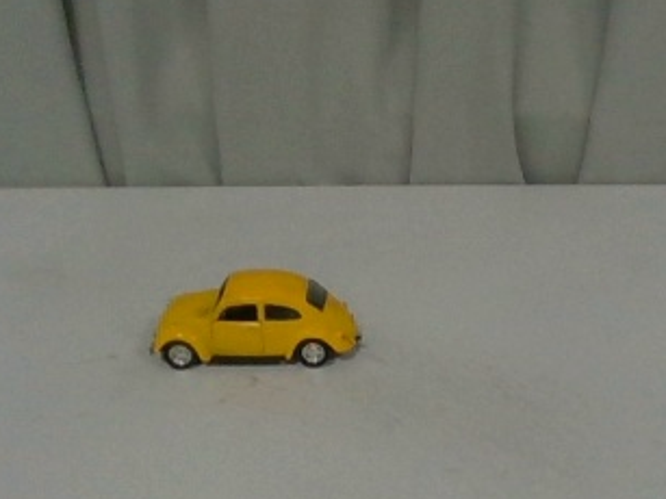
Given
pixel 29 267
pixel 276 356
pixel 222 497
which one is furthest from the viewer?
pixel 29 267

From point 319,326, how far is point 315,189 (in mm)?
281

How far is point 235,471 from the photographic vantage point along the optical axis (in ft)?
1.368

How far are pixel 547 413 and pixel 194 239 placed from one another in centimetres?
31.4

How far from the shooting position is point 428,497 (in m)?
0.395

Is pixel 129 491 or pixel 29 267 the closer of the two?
pixel 129 491

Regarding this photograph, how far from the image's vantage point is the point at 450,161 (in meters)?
0.684

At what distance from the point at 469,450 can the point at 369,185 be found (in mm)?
341

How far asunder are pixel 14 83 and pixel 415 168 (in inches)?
12.28

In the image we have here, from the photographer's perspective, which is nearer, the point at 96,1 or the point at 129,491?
the point at 129,491

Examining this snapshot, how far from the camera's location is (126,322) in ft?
1.794

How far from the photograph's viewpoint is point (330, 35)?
25.33 inches

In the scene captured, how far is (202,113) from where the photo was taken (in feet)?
2.227

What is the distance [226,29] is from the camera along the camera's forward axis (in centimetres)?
64.1

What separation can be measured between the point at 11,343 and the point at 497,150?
14.94 inches

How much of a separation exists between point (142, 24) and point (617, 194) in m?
0.402

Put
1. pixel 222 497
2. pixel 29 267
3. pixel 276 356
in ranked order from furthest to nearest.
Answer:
1. pixel 29 267
2. pixel 276 356
3. pixel 222 497

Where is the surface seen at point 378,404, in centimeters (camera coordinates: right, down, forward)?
(2.5, 8.4, 46.0)

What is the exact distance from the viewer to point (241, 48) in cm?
64.7

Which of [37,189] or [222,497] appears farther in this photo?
[37,189]

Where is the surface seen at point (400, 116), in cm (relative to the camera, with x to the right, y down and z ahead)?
(5.2, -10.1, 67.3)

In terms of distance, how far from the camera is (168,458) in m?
0.428

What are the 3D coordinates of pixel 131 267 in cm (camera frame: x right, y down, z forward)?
(-14.2, 1.4, 61.6)
